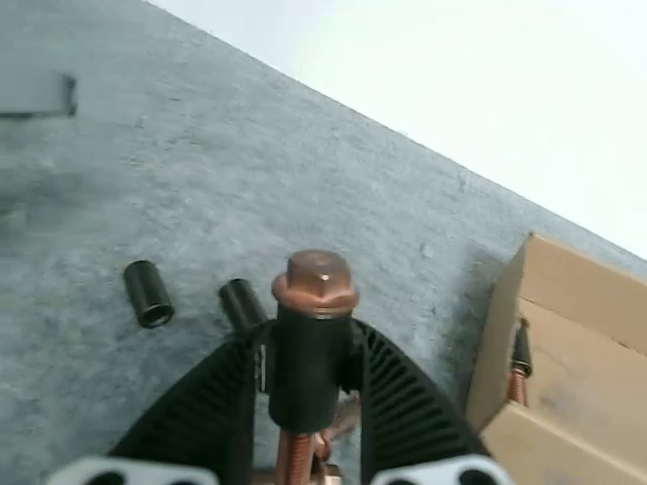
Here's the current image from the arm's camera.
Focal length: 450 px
Which of the black sleeve near (305, 367) or point (33, 142) is the shorter distance from the camera?
=> Between the black sleeve near (305, 367) and point (33, 142), the one that comes first in depth is the black sleeve near (305, 367).
Camera distance of the cardboard box near (581, 293) in m?
=> Seen from the camera, the cardboard box near (581, 293) lies at a depth of 0.303m.
Estimate, in the real 3D scene, the distance from the black sleeve near (305, 367) to point (4, 425). Measure in m.
=> A straight line from the black sleeve near (305, 367) to point (4, 425) would be 0.145m long.
What is the distance between the camera and the copper bolt near (314, 282) in m?
=> The estimated depth of the copper bolt near (314, 282) from the camera is 0.108m.
Is it the case that point (4, 425) is closer to the camera than point (432, 433)?
=> No
